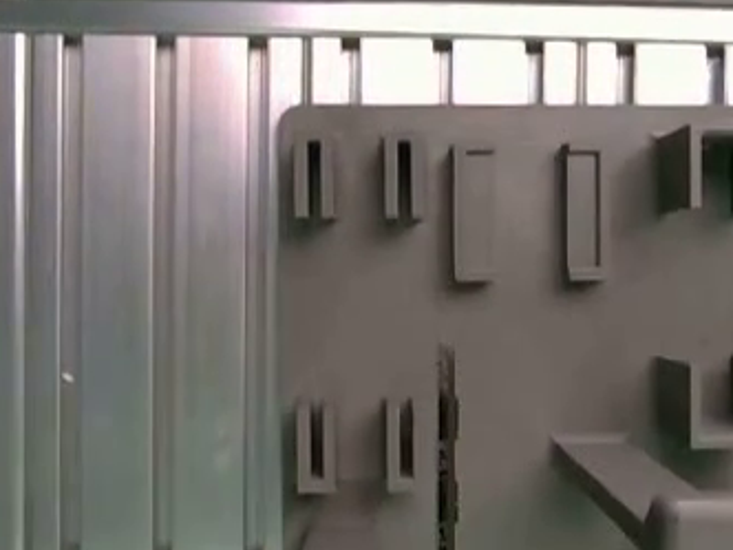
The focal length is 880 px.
Seen from the camera, the tray near x=570, y=400 lies at a depth of 369 millimetres.
The tray near x=570, y=400 lies at a distance from the point at x=67, y=451 of about 216 millimetres.
The distance between the lens and the point at x=78, y=186 is 377 millimetres.
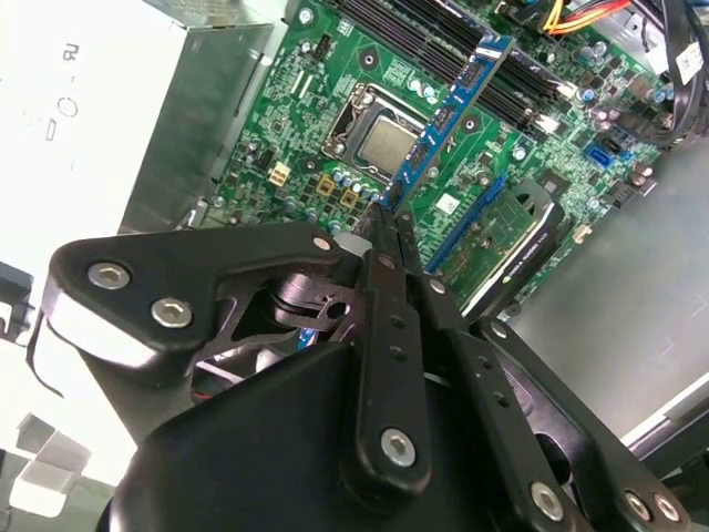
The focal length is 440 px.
Seen from the camera, the point at x=101, y=84 lies at a depth of 137 millimetres.
The blue stick near x=450, y=111 lies at a distance from the point at x=101, y=84 of about 128 millimetres.
The distance between the lens and the blue stick near x=450, y=111 is 182 millimetres.
